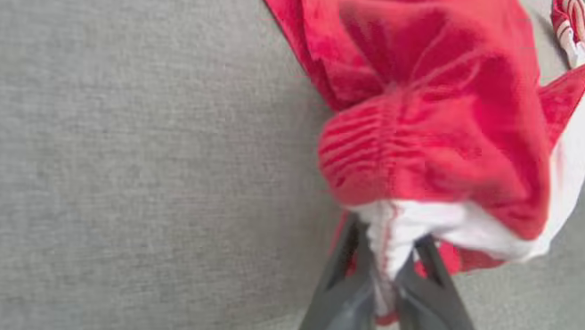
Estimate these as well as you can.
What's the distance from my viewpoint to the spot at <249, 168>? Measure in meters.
approx. 0.193 meters

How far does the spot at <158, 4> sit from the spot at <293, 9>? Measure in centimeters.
approx. 6.7 centimeters

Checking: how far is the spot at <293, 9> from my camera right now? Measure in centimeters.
approx. 24.1 centimeters

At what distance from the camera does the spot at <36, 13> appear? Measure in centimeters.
approx. 18.2 centimeters

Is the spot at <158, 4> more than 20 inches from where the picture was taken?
no

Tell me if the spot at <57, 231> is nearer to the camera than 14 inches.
yes

